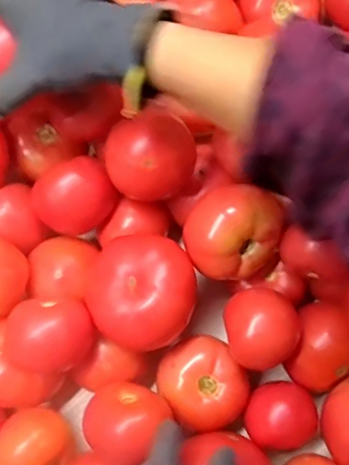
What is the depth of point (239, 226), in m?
0.398
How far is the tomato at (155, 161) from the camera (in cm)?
42.3
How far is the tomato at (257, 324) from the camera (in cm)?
43.1
